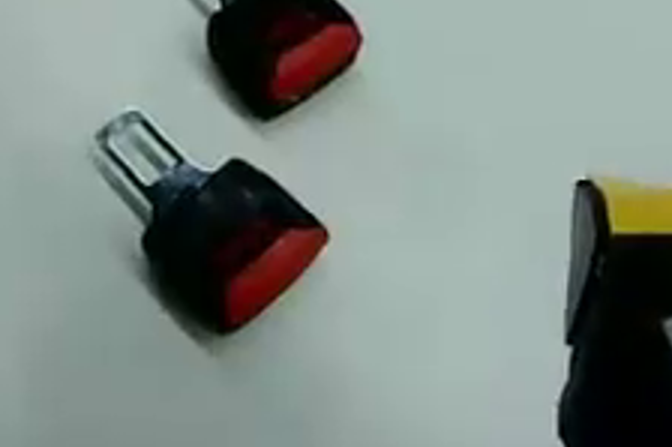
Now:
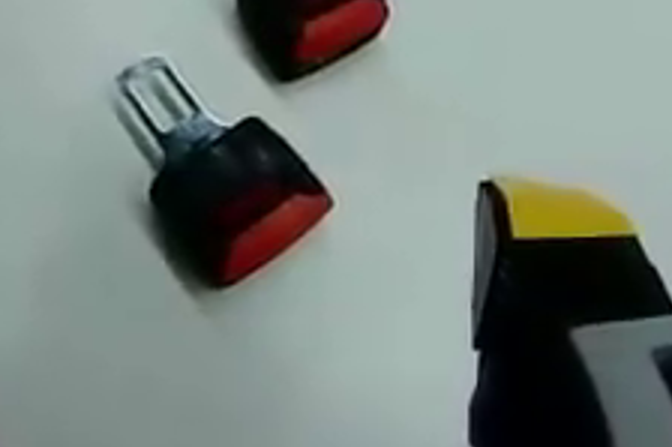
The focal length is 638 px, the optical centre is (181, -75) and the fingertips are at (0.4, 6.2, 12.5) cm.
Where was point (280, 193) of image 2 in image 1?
[273, 231]
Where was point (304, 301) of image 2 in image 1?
[313, 337]
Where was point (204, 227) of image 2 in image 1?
[200, 273]
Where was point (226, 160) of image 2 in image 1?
[214, 205]
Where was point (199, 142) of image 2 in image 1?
[185, 190]
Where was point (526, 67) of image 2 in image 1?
[510, 77]
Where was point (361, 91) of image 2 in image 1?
[344, 121]
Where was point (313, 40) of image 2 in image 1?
[288, 76]
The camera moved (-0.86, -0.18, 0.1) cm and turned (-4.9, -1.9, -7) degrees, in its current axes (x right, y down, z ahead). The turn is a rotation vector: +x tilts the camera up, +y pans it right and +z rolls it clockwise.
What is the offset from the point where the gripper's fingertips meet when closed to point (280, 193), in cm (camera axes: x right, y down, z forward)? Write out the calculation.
In image 1: (273, 231)
Lens distortion: too large to triangulate
Depth by eye ≈ 19.5 cm
Right of the camera ≈ 3.2 cm
Down from the camera ≈ 8.8 cm
Offset = (right, down, depth) − fingertips = (3.2, 8.8, 19.5) − (0.4, 6.2, 12.5) = (2.8, 2.6, 7.0) cm
Would the fingertips close on that exact spot? no
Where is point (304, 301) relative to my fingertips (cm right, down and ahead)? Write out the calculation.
In image 1: (313, 337)
Lens distortion: too large to triangulate
Depth by eye ≈ 19.5 cm
Right of the camera ≈ 4.3 cm
Down from the camera ≈ 13.3 cm
Offset = (right, down, depth) − fingertips = (4.3, 13.3, 19.5) − (0.4, 6.2, 12.5) = (3.9, 7.1, 7.0) cm
Would the fingertips close on that exact spot? no
